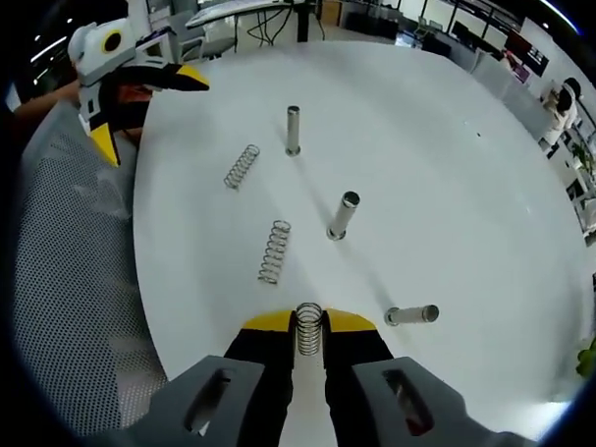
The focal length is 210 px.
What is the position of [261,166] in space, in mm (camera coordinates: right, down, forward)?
(-39, -61, 216)

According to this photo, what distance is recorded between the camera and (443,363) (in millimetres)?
125

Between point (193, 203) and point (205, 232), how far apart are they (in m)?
0.038

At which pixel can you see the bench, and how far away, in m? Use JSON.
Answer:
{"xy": [451, 165], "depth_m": 0.229}

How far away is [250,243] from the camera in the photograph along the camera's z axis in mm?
179

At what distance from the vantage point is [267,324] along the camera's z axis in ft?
0.290

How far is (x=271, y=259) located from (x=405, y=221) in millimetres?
135

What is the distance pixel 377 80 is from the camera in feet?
1.076

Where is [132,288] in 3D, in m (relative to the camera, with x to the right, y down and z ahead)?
(-0.173, 0.068, 0.157)

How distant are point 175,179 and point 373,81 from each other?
0.391 meters

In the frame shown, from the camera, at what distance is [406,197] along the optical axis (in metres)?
0.202

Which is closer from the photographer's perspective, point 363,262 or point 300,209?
point 363,262

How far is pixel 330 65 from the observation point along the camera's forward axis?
0.350m

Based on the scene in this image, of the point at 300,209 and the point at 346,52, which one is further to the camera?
the point at 346,52

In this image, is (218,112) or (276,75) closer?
(218,112)

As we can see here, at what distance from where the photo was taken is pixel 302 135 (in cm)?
23.9

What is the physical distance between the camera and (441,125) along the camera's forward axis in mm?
274

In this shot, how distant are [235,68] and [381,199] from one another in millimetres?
410
